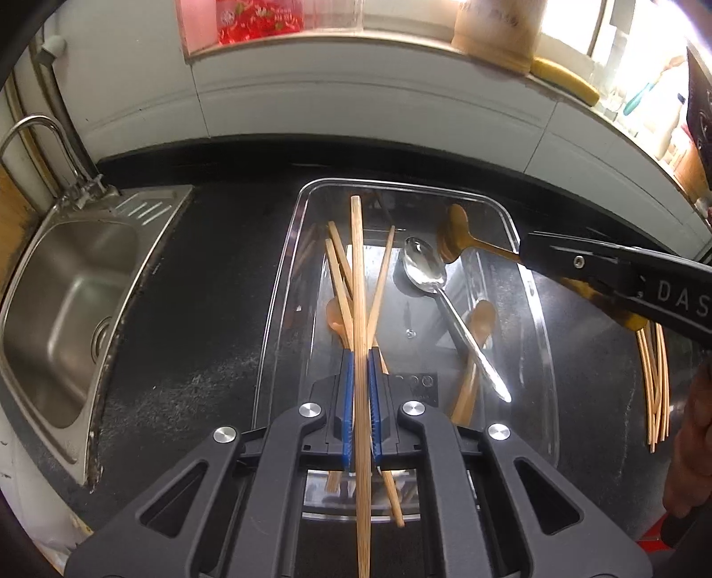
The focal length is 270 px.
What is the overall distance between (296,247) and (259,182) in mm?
166

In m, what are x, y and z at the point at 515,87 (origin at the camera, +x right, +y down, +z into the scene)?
(0.176, -0.223, 0.201)

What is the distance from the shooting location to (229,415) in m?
0.178

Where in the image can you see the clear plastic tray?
[284, 275]

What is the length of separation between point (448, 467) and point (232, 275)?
0.239 m

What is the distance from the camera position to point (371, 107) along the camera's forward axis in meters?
0.264

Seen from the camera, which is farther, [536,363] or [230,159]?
[230,159]

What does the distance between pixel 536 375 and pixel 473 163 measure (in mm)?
258

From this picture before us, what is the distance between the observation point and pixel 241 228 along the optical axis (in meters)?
0.270

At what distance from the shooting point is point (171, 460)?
0.151 m

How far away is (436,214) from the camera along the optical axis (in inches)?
10.35

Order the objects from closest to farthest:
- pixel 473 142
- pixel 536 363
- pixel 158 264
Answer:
pixel 536 363 → pixel 158 264 → pixel 473 142

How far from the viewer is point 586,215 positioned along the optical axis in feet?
0.997

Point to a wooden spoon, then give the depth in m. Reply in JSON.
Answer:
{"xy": [483, 318], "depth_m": 0.222}

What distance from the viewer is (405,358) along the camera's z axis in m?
0.207

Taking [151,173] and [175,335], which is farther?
[151,173]

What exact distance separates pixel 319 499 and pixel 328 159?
1.169ft

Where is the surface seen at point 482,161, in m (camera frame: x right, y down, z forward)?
(0.163, -0.165, 0.299)

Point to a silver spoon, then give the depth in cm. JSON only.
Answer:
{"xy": [425, 266], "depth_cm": 23.9}

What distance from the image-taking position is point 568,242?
0.308 feet
